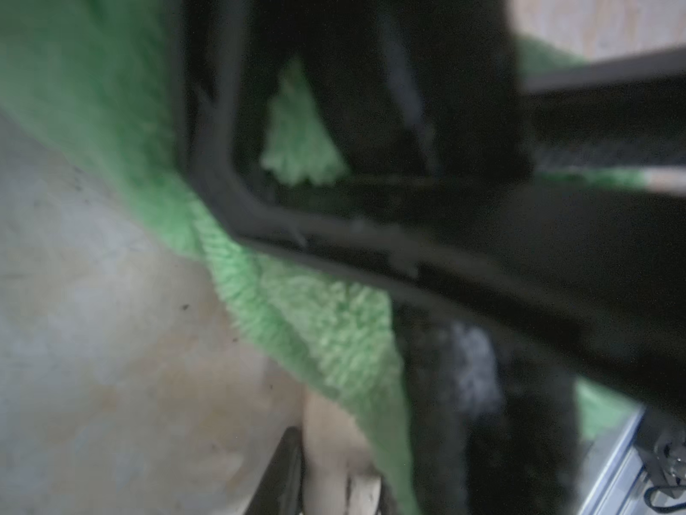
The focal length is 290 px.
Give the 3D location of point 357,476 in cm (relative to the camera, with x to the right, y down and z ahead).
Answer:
(0.3, 4.9, 6.7)

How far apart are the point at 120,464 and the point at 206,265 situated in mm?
53

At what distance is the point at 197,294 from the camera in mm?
75

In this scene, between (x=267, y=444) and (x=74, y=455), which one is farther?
(x=267, y=444)

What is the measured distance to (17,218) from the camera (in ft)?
0.19

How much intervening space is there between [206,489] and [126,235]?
7.0 cm

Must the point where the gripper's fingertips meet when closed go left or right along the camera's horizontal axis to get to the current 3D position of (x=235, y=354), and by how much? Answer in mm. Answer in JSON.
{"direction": "left", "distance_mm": 27}

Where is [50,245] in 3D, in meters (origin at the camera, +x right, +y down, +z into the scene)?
(-0.065, -0.002, 0.061)

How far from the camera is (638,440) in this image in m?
0.19

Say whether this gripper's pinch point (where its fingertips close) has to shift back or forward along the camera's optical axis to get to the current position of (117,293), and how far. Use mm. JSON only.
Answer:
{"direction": "back", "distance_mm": 25}

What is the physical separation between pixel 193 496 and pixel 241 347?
42mm

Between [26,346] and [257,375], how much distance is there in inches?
2.08

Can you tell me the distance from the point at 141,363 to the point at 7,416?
0.03m

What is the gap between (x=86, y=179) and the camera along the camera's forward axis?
2.50 inches

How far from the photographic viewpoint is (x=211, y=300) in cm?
7.6

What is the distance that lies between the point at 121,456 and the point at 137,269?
46 millimetres

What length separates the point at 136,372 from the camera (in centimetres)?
7.0

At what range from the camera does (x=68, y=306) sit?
6.3cm

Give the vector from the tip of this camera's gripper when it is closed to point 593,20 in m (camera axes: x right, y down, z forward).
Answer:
(0.112, -0.151, 0.041)

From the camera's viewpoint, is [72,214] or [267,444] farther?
[267,444]

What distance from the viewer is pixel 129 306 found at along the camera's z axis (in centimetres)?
6.8

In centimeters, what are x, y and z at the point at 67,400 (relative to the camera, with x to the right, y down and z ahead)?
(-6.6, 3.2, 6.4)

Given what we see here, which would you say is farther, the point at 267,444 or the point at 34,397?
the point at 267,444

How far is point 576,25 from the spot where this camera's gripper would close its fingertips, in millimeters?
182

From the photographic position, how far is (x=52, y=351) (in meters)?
0.06
